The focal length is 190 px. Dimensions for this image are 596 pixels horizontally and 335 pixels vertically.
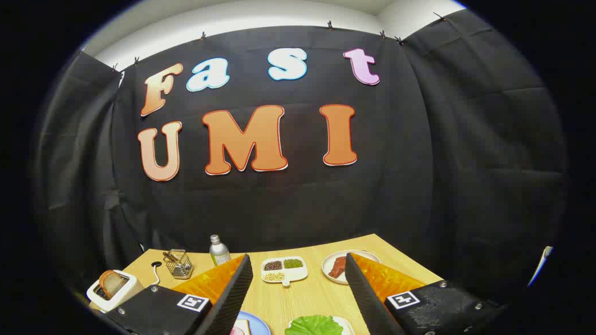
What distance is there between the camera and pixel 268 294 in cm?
42.2

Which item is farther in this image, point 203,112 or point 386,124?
point 386,124

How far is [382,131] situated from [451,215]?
1.866ft

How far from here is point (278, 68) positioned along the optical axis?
760mm

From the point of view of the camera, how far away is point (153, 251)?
60.9 centimetres

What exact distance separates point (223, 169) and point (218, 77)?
509 millimetres

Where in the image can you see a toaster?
[125,293]

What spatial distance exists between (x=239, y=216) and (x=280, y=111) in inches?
21.80

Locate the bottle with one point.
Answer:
[219, 250]

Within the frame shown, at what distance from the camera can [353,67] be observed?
797 millimetres

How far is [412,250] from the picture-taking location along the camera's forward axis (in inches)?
29.97

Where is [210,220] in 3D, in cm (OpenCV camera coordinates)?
(-40.7, 27.3, 76.4)

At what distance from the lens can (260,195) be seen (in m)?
0.77

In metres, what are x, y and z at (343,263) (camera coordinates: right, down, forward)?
(0.151, 0.363, 0.531)

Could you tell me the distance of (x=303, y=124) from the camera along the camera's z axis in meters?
0.78

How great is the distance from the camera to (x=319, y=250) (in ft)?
2.26

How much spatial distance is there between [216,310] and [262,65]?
0.95 m

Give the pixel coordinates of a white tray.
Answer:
(349, 333)
